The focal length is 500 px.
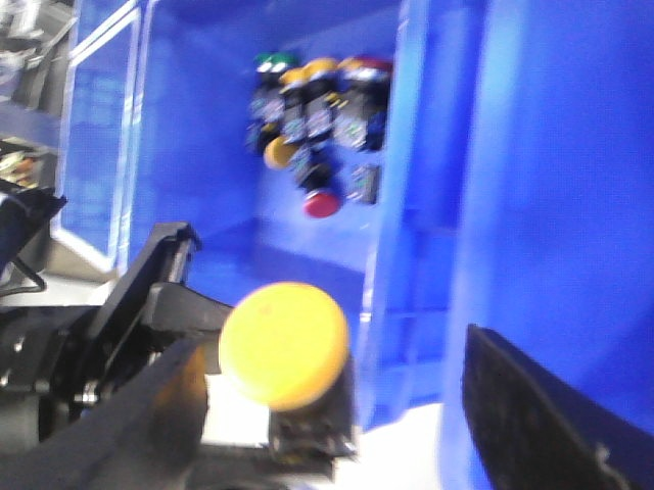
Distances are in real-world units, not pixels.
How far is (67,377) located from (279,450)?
8.0cm

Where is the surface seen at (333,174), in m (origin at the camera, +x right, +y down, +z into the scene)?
(0.010, -0.062, 0.520)

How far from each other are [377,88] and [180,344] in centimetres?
37.2

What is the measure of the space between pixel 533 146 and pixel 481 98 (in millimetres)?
30

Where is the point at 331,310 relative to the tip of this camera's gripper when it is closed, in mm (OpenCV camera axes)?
(-1, -9, 31)

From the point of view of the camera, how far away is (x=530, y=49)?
193 mm

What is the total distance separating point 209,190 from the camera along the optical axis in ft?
2.049

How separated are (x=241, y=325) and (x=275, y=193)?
0.469 metres

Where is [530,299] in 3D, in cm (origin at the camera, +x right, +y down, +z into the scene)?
(8.4, 2.7, 20.6)

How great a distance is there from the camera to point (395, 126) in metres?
0.247

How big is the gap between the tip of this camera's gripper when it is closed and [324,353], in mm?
24

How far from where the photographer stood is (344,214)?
1.668 feet

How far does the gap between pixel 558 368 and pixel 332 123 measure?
33.1 centimetres

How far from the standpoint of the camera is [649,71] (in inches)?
9.47

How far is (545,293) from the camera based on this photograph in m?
0.211

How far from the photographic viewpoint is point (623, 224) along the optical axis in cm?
24.1

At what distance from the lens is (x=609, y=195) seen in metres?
0.231

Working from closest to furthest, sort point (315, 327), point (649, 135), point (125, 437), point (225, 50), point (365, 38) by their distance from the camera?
point (125, 437)
point (315, 327)
point (649, 135)
point (365, 38)
point (225, 50)

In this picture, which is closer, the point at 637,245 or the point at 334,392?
the point at 334,392

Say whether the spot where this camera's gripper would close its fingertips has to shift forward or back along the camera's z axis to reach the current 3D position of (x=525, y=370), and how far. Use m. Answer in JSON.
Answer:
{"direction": "back", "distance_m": 0.025}

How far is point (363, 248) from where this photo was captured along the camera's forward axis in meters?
0.483

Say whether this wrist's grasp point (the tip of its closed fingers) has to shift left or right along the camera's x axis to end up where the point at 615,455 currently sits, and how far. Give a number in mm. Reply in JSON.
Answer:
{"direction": "right", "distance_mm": 35}

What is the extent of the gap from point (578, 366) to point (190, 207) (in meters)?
0.481

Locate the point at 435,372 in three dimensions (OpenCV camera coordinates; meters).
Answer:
(0.059, 0.073, 0.265)

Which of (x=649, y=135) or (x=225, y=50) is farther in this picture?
(x=225, y=50)

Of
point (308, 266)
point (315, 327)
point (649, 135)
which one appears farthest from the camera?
point (308, 266)

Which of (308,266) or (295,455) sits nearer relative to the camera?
(295,455)
